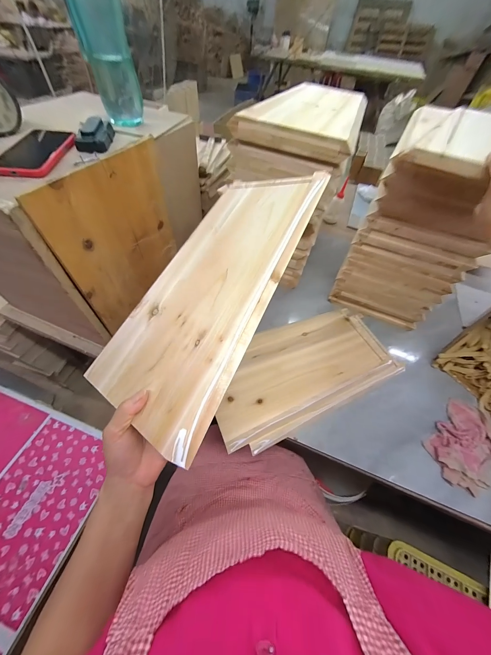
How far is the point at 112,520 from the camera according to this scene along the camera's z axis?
0.274 metres

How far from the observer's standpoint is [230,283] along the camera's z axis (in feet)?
1.072

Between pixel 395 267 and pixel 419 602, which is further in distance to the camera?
pixel 395 267

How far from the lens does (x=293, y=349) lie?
0.590 m

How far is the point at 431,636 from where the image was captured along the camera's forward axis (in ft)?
0.489

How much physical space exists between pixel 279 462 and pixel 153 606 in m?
0.417

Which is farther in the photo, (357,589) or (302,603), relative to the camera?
(357,589)

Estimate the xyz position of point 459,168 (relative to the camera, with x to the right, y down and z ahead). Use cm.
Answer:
(32.2, -23.8, 34.9)

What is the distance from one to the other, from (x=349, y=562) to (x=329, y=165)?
594 millimetres

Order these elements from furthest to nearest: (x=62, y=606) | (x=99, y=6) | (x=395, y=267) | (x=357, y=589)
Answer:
(x=395, y=267) > (x=99, y=6) > (x=62, y=606) > (x=357, y=589)

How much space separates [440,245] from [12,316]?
1073 millimetres

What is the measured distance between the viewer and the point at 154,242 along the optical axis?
22.29 inches

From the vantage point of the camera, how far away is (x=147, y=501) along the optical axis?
0.296 meters

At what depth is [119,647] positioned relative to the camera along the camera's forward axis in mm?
165

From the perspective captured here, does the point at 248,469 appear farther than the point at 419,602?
Yes

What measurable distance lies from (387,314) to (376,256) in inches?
7.52

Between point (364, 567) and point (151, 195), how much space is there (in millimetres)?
667

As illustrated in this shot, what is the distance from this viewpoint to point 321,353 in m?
0.582

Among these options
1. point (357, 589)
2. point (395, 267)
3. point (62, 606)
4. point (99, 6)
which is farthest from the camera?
point (395, 267)

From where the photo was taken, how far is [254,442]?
46.9cm

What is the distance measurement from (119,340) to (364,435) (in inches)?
20.82

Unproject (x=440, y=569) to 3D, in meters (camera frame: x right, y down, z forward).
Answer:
(0.556, 0.691, 0.664)

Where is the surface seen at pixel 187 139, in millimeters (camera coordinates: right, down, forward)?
(-143, -464, 574)
